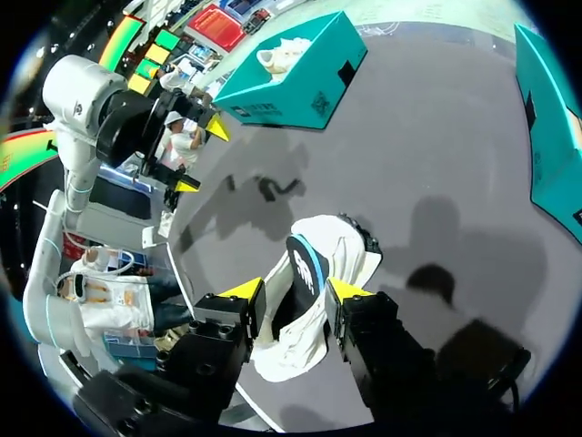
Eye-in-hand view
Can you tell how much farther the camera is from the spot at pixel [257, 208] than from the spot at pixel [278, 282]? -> About 188 mm.
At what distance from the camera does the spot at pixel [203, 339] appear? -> About 63 mm.
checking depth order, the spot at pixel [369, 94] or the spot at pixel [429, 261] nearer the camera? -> The spot at pixel [429, 261].
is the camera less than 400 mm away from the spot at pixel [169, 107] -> Yes.
